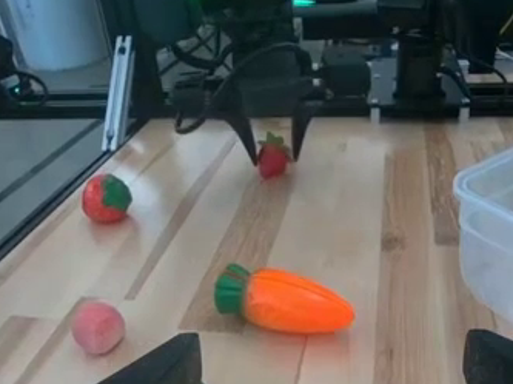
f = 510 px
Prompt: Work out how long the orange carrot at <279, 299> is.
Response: Around 3 in, longest side.

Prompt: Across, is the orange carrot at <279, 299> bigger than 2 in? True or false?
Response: false

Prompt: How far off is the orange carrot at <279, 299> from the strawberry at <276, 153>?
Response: The distance is about 9 in.

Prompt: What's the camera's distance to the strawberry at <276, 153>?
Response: Somewhere near 20 in.

